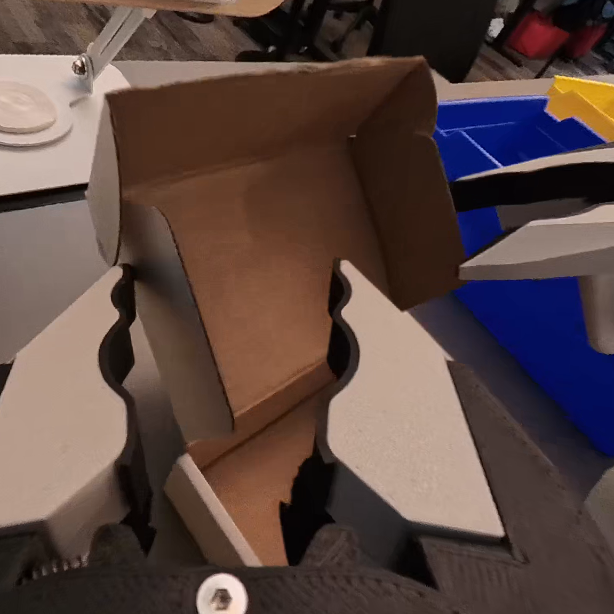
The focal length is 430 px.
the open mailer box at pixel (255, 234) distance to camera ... 185 millimetres
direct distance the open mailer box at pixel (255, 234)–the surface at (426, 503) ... 137 millimetres
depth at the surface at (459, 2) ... 946 millimetres
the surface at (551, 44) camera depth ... 4178 millimetres
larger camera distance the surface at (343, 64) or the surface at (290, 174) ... The surface at (290, 174)
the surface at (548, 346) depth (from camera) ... 351 millimetres
